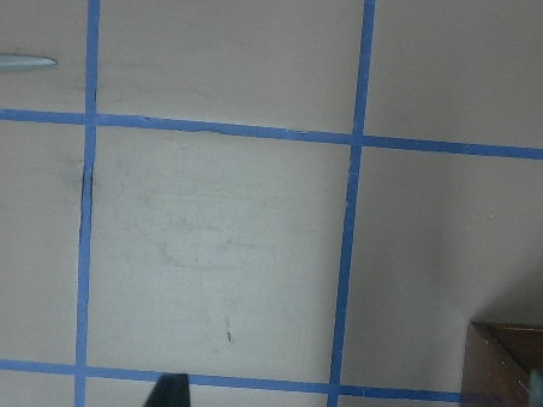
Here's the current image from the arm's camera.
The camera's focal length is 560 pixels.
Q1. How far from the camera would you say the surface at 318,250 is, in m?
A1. 0.518

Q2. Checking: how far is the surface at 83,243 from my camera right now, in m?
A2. 0.532

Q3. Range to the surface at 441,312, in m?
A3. 0.519

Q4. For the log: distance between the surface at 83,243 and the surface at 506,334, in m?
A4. 0.395

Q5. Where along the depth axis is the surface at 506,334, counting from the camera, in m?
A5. 0.488

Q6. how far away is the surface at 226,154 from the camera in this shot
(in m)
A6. 0.511

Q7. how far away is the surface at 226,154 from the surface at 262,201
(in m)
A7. 0.054

